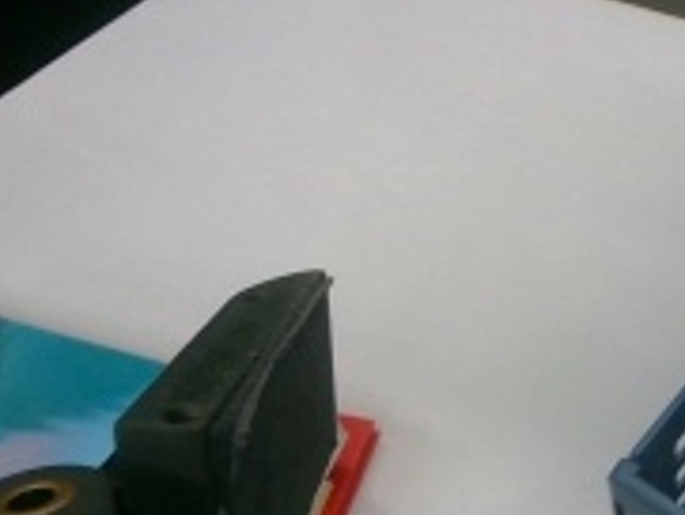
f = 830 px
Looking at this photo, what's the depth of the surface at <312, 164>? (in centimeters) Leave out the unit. 43.8
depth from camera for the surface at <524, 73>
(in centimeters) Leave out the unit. 43.5
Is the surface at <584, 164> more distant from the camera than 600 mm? No.
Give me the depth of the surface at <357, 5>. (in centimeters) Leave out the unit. 52.7
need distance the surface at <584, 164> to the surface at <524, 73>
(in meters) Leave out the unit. 0.081
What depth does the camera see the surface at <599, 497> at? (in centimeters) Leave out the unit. 27.3
